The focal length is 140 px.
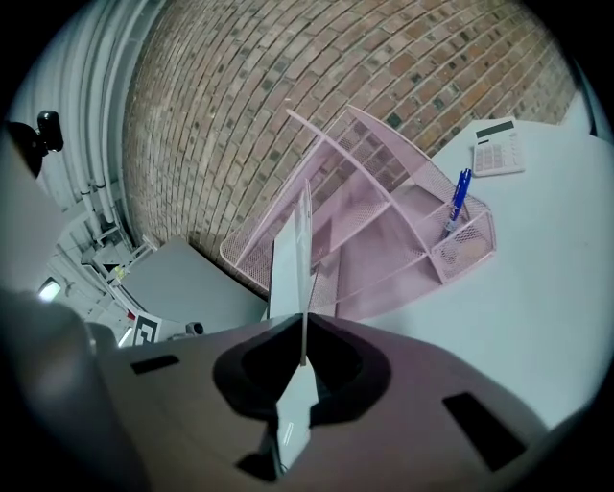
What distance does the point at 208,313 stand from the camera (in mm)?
678

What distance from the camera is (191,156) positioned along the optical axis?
530 millimetres

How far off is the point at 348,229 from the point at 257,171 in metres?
0.518

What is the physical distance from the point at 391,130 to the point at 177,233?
1314mm

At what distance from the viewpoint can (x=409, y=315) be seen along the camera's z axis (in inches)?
7.03

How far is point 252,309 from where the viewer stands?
2.830ft

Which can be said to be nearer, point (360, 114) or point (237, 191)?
point (360, 114)

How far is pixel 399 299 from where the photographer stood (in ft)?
0.671

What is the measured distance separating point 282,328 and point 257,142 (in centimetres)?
59.0

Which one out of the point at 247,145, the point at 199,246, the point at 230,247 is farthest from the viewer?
the point at 199,246

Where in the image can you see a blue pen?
[460,205]

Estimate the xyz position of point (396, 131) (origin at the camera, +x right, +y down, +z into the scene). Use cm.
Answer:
(28.6, -34.9, 34.5)

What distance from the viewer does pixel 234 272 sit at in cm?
95.4

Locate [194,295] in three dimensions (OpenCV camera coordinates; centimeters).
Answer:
(-63.6, 30.4, 68.0)

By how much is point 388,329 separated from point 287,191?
0.810ft

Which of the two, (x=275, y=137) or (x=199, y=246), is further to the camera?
(x=199, y=246)

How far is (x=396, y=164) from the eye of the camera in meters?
0.390

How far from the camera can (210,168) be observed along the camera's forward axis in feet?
1.814
